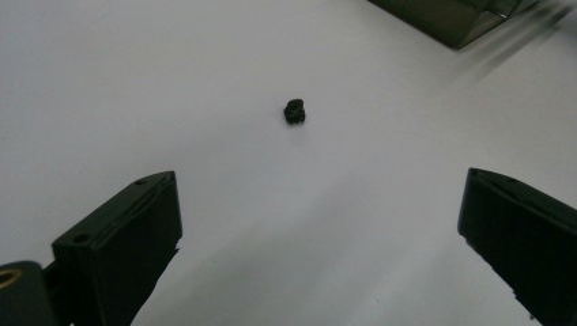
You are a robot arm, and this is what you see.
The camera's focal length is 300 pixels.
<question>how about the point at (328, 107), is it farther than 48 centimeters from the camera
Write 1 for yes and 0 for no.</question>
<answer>0</answer>
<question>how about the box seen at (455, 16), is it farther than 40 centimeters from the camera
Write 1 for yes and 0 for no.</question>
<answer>0</answer>
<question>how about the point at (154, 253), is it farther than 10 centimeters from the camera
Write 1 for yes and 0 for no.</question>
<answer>0</answer>
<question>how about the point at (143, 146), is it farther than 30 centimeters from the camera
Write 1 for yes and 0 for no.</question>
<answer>0</answer>
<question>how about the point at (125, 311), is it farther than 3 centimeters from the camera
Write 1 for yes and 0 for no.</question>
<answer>1</answer>
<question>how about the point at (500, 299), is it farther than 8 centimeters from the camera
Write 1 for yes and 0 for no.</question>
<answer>1</answer>
